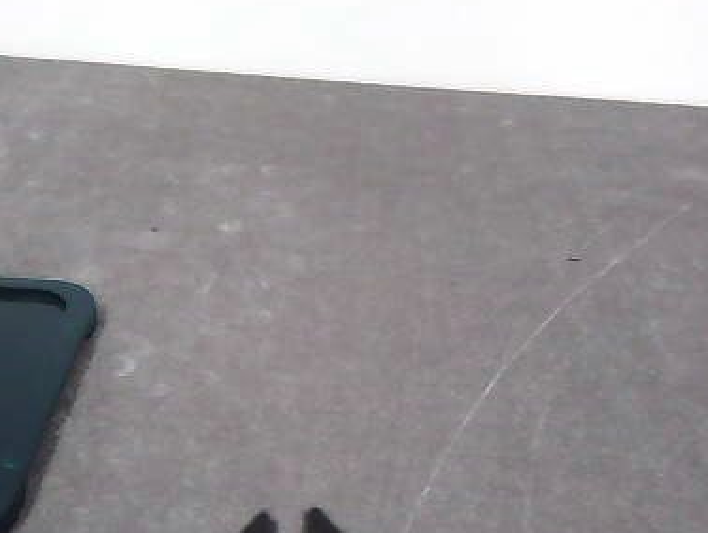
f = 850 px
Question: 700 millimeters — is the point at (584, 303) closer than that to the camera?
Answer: Yep.

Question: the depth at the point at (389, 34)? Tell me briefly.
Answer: I'd estimate 692 millimeters.

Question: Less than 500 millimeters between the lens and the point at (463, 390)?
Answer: Yep.

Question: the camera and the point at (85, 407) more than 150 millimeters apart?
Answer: Yep.

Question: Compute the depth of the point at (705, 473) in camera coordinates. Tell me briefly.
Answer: 326 millimeters, roughly.

